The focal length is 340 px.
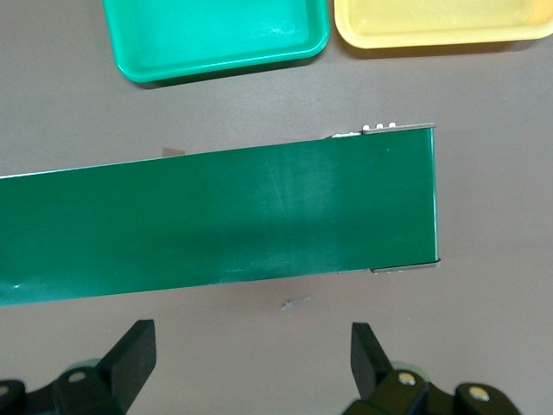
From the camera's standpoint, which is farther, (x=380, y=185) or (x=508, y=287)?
(x=508, y=287)

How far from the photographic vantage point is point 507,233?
1.453 feet

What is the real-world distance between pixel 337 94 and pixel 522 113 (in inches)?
9.24

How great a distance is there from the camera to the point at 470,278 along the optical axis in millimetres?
454

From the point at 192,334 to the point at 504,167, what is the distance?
0.476m

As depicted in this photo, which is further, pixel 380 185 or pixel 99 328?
pixel 99 328

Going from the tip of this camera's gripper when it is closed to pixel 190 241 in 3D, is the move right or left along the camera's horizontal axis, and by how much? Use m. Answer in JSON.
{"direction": "left", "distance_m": 0.088}

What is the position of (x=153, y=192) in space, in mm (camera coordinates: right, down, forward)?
(-138, -18, 367)

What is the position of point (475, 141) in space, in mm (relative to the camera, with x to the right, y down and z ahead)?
(251, -86, 424)

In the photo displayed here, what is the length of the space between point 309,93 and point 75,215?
1.015ft

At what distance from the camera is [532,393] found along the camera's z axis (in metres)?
0.481

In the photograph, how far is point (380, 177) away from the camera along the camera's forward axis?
0.364 m

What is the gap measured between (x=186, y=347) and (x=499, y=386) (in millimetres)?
456

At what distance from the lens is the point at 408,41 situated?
1.244ft

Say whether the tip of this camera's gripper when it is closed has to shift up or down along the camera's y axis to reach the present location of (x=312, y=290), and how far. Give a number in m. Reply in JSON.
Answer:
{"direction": "down", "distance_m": 0.051}

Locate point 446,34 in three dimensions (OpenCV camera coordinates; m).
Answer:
(0.193, -0.201, 0.381)

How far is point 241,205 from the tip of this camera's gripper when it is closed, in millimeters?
216

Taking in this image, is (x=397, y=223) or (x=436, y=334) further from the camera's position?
(x=436, y=334)

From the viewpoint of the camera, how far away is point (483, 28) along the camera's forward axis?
0.396 meters

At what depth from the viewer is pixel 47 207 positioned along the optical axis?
0.371 metres

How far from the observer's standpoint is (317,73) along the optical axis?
41.2 cm

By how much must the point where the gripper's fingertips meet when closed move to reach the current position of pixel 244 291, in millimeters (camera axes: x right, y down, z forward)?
(-36, 54, 295)

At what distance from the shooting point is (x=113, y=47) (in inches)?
15.19

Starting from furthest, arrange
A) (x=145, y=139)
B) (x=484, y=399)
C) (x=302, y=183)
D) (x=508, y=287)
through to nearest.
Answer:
1. (x=508, y=287)
2. (x=145, y=139)
3. (x=302, y=183)
4. (x=484, y=399)

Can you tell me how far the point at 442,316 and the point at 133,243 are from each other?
41.8 cm

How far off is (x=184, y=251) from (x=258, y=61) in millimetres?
234

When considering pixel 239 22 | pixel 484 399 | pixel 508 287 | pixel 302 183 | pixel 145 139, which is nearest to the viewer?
pixel 484 399
